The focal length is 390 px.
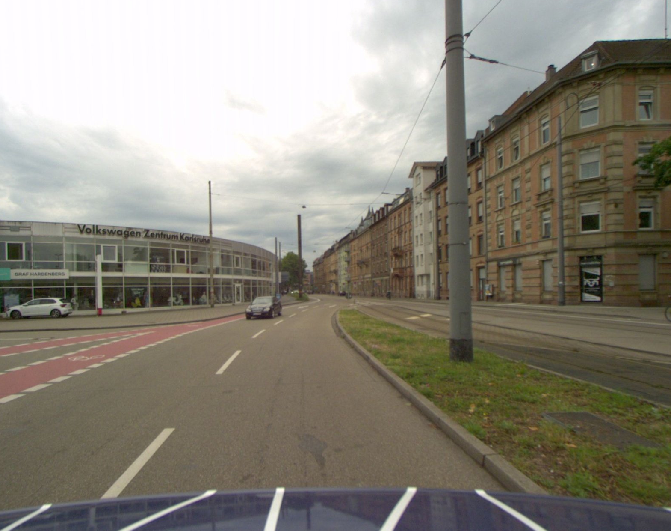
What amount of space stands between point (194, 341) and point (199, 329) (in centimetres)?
518

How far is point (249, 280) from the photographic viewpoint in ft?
159

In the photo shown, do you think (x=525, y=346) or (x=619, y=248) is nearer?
(x=525, y=346)

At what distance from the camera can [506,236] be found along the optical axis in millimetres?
36995

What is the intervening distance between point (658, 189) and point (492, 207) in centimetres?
1228

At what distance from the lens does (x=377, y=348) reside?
1017 centimetres

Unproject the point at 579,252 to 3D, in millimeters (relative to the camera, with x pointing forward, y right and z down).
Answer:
(29160, 16052, -748)

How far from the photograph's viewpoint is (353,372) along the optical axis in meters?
7.67

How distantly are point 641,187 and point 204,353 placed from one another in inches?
1176

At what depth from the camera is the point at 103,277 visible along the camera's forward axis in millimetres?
29889

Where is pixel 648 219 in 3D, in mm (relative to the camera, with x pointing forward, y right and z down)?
(30868, 21254, -2985)

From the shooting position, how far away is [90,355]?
33.9ft

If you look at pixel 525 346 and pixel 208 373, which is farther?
pixel 525 346

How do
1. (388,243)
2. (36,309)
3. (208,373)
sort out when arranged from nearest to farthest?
(208,373)
(36,309)
(388,243)

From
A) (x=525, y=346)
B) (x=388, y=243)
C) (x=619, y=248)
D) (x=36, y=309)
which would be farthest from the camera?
(x=388, y=243)

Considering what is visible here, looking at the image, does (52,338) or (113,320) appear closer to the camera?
(52,338)

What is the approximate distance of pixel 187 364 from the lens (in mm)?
8849

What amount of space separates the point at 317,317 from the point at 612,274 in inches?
765

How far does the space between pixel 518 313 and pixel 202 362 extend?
20800 millimetres

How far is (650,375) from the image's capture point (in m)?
7.82

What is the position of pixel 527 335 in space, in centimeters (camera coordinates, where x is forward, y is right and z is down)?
(1343, 600, 231)

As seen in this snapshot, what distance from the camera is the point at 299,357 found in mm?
9469

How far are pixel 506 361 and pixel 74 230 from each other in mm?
31407
